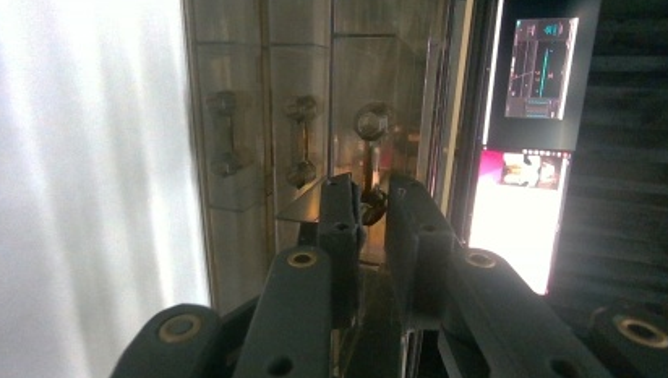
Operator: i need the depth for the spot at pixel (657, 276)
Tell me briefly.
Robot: The camera sees the spot at pixel (657, 276) at a depth of 1882 millimetres.
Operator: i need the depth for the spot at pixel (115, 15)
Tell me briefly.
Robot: The camera sees the spot at pixel (115, 15) at a depth of 113 millimetres.
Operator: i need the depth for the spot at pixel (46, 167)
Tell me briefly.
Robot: The camera sees the spot at pixel (46, 167) at a depth of 100 millimetres.
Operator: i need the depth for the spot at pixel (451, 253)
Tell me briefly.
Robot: The camera sees the spot at pixel (451, 253) at a depth of 74 millimetres.
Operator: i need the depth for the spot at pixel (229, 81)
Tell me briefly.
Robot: The camera sees the spot at pixel (229, 81) at a depth of 141 millimetres.
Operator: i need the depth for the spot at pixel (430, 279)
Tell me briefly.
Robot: The camera sees the spot at pixel (430, 279) at a depth of 76 millimetres.
